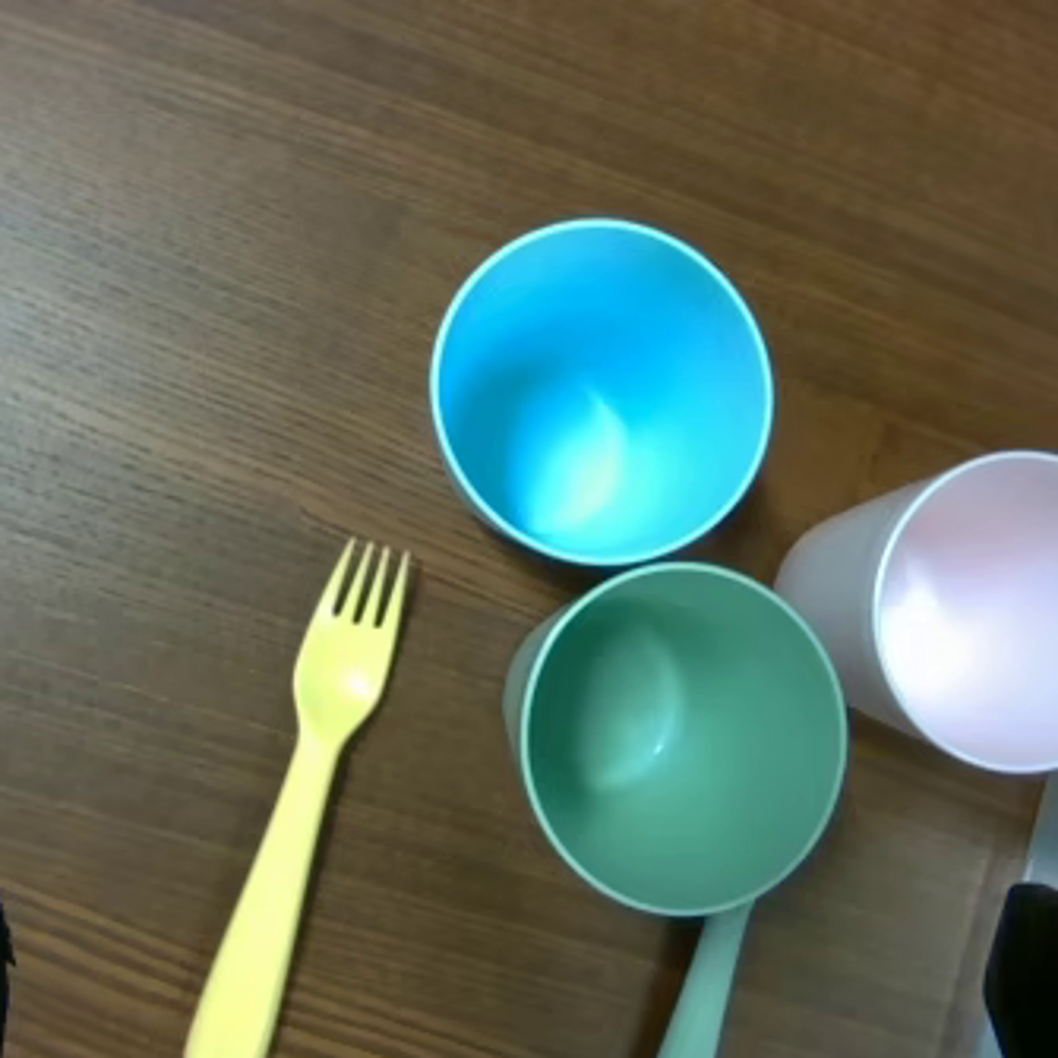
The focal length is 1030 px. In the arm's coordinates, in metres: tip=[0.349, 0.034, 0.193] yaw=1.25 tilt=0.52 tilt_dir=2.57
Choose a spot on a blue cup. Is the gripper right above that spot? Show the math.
Blue cup: at (604, 393)
Spot straight below the gripper: (399, 715)
Offset right in the image ≈ 0.059 m
Offset up in the image ≈ 0.096 m
Image right, in the arm's axes = (cos(yaw), sin(yaw)) = (cos(1.25), sin(1.25)) = (0.315, 0.949)
Image up, in the arm's axes = (-sin(yaw), cos(yaw)) = (-0.949, 0.315)
Move = offset right * image right + offset up * image up = 0.059 * (0.315, 0.949) + 0.096 * (-0.949, 0.315) = (-0.073, 0.086) m
Goal = tip + move = (0.349, 0.034) + (-0.073, 0.086) = (0.276, 0.120) m
Distance to move = sqrt((-0.073)^2 + 0.086^2) = 0.113 m
Lined up (within 0.02 m)? 0.113 >= 0.02, so no
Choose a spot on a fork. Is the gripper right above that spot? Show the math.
Fork: at (352, 633)
Spot straight below the gripper: (399, 715)
Offset right in the image ≈ -0.014 m
Offset up in the image ≈ 0.025 m
Image right, in the arm's axes = (cos(yaw), sin(yaw)) = (cos(1.25), sin(1.25)) = (0.315, 0.949)
Image up, in the arm's axes = (-sin(yaw), cos(yaw)) = (-0.949, 0.315)
Move = offset right * image right + offset up * image up = -0.014 * (0.315, 0.949) + 0.025 * (-0.949, 0.315) = (-0.028, -0.005) m
Goal = tip + move = (0.349, 0.034) + (-0.028, -0.005) = (0.321, 0.029) m
Distance to move = sqrt((-0.028)^2 + (-0.005)^2) = 0.028 m
Lined up (within 0.02 m)? 0.028 >= 0.02, so no
